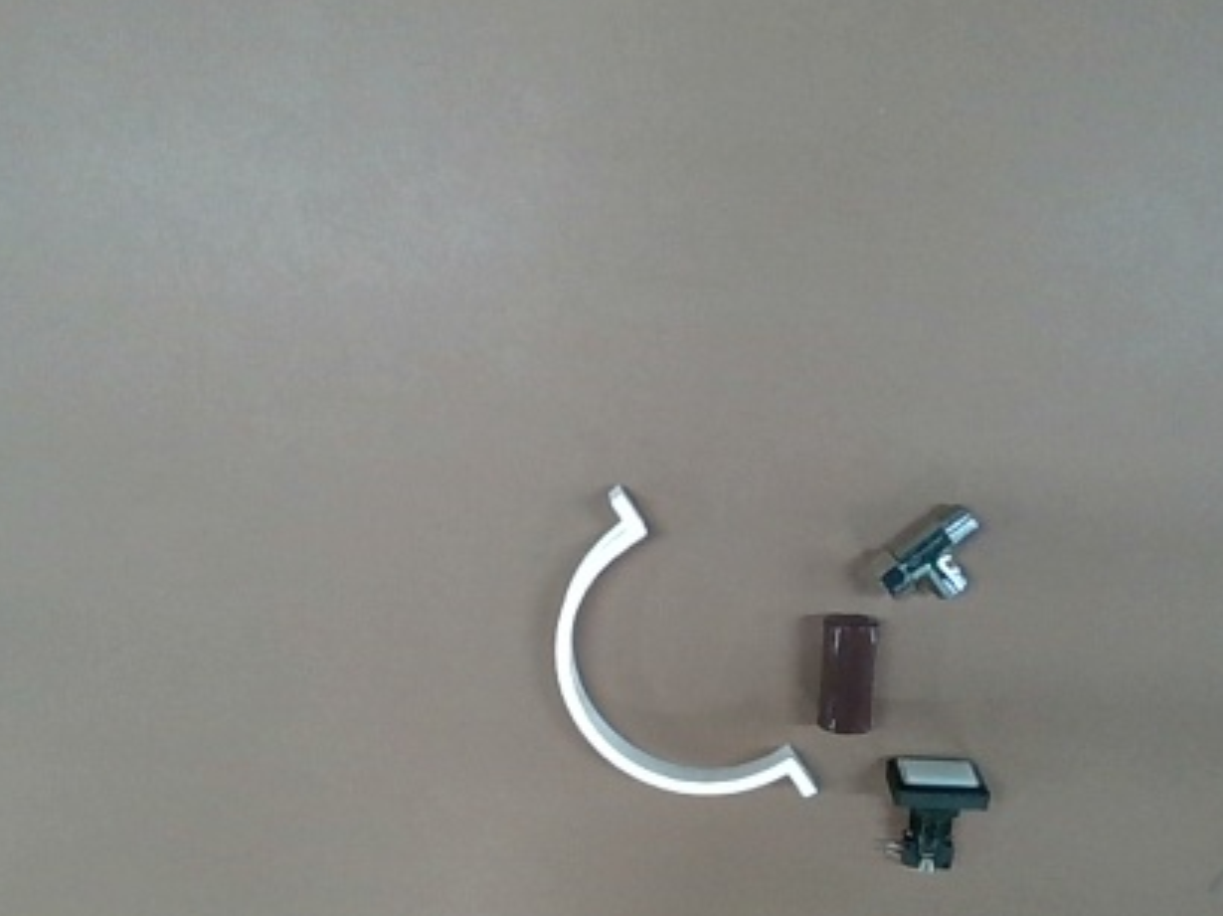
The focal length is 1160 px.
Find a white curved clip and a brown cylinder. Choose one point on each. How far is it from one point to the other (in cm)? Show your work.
White curved clip: pixel (780, 765), depth ~ 63.9 cm
Brown cylinder: pixel (845, 690), depth ~ 62.2 cm
Difference in the image plane ~ 5.4 cm
Depth difference = 63.9 - 62.2 = 1.7 cm
Distance = sqrt(difference in the image plane**2 + depth difference**2) = sqrt(5.4**2 + 1.7**2) = 5.7 cm
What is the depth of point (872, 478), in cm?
62.1
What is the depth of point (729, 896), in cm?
68.0
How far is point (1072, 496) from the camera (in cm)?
61.6
